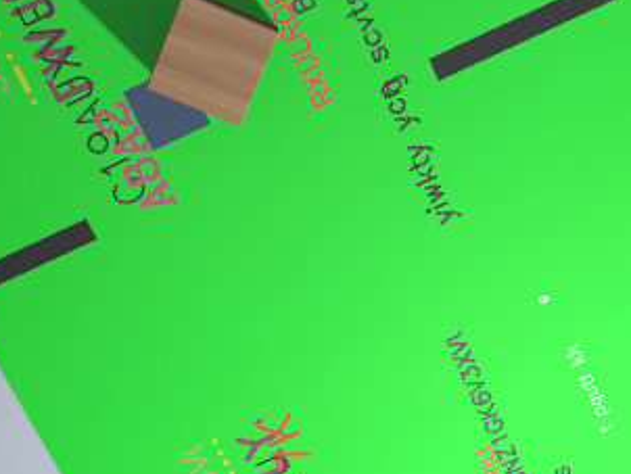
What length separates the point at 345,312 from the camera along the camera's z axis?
0.470m

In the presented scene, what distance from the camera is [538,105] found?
0.449 metres

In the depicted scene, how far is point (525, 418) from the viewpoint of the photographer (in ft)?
1.614

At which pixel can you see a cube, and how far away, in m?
(212, 57), 0.392 m

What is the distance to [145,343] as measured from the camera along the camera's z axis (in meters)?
0.468

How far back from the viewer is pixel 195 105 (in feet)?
1.303

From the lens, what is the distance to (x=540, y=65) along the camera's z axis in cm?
44.4

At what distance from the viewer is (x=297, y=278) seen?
18.27 inches

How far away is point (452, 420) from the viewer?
0.490 m
